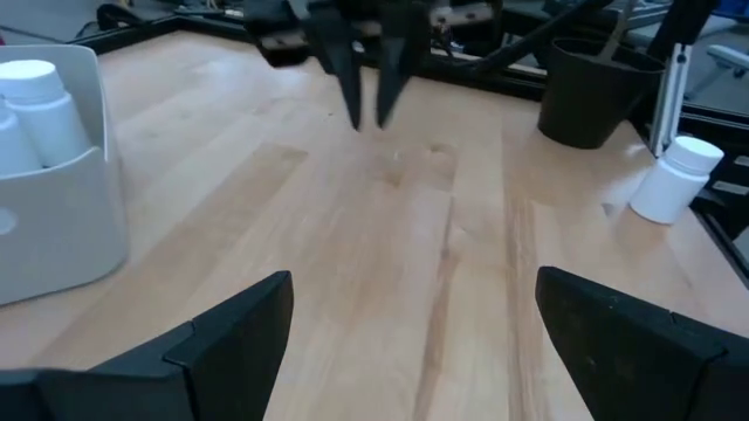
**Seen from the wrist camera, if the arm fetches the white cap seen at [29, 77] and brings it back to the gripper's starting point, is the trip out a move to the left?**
Yes.

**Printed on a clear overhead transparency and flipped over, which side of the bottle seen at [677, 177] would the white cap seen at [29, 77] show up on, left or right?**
Right.

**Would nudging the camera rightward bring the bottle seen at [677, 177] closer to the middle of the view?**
Yes.

